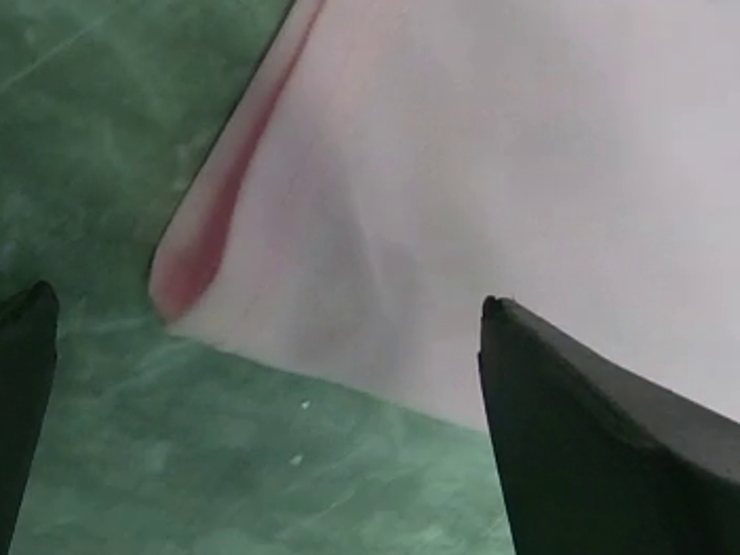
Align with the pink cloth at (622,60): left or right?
right
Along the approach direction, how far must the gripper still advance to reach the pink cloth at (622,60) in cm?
around 6.1 centimeters
